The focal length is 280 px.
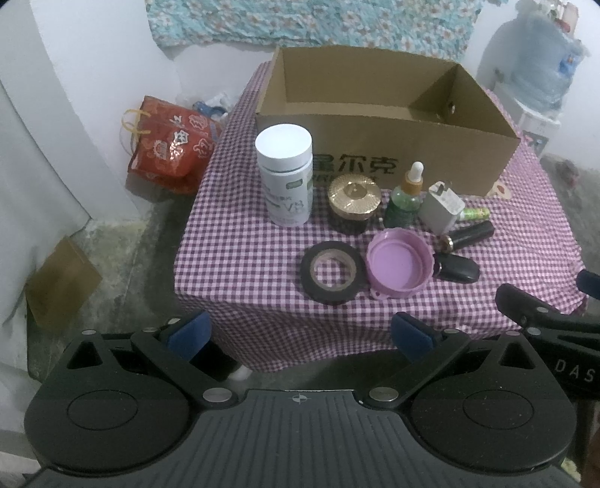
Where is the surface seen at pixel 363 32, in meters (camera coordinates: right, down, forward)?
(0.223, -0.776, 0.781)

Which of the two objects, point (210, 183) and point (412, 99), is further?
point (412, 99)

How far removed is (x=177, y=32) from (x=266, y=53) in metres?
0.367

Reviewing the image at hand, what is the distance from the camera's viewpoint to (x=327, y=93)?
0.423 meters

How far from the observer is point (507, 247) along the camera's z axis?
0.943ft

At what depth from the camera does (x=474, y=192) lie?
1.064ft

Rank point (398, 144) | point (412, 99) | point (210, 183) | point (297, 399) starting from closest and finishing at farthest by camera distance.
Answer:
point (297, 399) < point (398, 144) < point (210, 183) < point (412, 99)

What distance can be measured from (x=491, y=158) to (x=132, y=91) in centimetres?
98.2

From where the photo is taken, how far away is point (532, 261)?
0.909 feet

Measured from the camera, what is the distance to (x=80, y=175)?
685mm

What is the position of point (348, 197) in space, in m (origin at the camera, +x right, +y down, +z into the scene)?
(0.047, -0.051, 0.277)

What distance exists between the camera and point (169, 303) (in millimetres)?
751

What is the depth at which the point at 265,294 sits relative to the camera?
0.274 metres

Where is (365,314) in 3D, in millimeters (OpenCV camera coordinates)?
(61, 63, 261)

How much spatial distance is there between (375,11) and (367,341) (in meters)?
1.028

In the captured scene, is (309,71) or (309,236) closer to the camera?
(309,236)

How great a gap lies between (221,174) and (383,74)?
302mm

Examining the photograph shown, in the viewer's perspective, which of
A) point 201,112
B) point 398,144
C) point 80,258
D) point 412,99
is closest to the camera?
point 398,144

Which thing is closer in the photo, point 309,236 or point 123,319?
point 309,236

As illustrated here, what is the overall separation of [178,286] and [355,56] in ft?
1.341

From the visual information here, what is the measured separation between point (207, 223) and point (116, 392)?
0.282 meters

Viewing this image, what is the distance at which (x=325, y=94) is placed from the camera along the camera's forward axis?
1.397 feet

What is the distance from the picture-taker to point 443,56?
2.636ft
